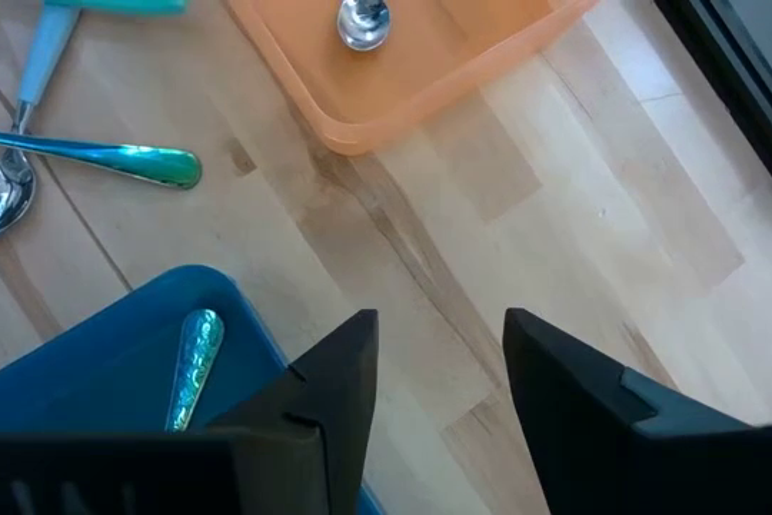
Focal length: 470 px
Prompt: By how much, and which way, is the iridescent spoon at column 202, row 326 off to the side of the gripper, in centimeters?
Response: Left 11.2 centimeters

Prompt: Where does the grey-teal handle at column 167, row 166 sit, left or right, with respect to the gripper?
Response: Left

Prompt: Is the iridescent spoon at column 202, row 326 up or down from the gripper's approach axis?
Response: Down

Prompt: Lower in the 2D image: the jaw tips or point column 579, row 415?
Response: Point column 579, row 415

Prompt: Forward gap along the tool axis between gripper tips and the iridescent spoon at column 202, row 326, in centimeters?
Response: 10.6 centimeters

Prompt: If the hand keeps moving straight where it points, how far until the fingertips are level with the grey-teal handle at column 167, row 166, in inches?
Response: 5.6 inches

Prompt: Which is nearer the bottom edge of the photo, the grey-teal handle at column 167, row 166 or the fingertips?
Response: The fingertips

